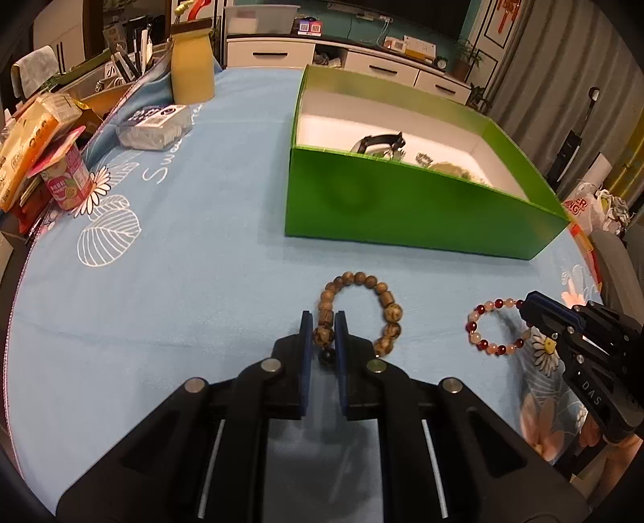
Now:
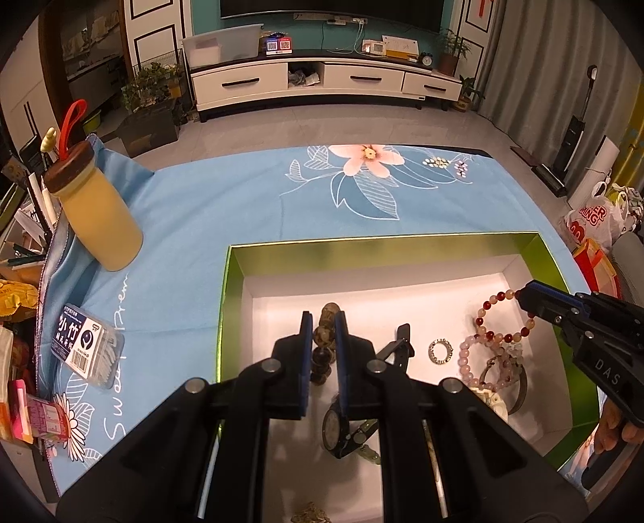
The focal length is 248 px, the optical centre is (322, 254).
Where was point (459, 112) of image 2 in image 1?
hidden
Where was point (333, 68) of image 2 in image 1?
[354, 56]
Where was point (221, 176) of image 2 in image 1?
[276, 77]
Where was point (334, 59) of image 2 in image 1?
[357, 48]
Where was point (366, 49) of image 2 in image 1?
[388, 45]
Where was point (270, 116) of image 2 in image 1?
hidden
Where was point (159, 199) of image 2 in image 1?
[228, 81]
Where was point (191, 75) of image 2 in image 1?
[227, 40]
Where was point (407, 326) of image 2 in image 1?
[400, 134]
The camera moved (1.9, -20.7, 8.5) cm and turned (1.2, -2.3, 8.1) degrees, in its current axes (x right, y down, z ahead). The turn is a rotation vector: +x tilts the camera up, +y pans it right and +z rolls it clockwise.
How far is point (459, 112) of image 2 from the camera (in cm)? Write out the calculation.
Match in image 1: hidden, so can't triangulate
Depth: about 182.5 cm
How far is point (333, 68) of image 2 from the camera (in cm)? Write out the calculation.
Match in image 1: (354, 56)
Lens distortion: too large to triangulate
Depth: about 127.4 cm
